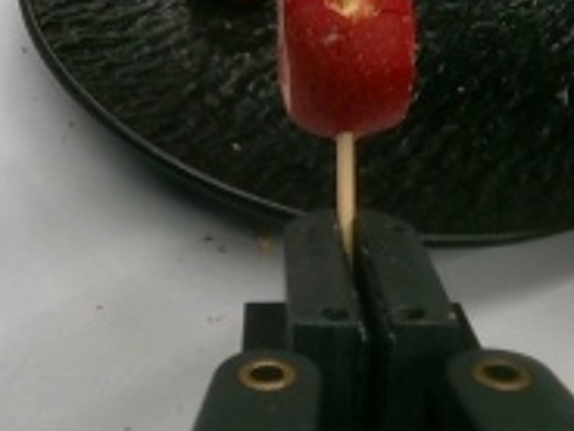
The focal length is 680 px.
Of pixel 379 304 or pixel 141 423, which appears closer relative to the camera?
pixel 379 304

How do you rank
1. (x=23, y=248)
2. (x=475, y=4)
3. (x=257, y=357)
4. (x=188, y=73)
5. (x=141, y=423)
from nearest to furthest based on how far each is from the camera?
(x=257, y=357), (x=141, y=423), (x=23, y=248), (x=188, y=73), (x=475, y=4)

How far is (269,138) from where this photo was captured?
178 millimetres

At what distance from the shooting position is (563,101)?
0.695ft

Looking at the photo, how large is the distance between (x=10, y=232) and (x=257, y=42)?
9.4 centimetres

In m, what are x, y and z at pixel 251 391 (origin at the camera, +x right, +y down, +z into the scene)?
(-0.004, 0.018, 0.068)

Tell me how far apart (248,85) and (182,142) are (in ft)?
0.13

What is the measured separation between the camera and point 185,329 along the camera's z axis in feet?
0.50

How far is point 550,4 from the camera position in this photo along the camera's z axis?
24.5 cm

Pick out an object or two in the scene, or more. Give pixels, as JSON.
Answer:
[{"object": "wooden skewer", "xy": [341, 173]}]

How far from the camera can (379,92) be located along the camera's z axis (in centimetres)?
9.1

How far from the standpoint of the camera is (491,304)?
6.85 inches

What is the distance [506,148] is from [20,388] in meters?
0.14

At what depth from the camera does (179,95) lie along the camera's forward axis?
18.1 centimetres

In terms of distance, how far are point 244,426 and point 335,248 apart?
36 mm

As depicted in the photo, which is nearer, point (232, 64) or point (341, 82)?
point (341, 82)

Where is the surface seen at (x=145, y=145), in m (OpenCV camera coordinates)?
(-0.033, -0.016, 0.156)

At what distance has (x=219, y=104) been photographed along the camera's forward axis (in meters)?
0.18
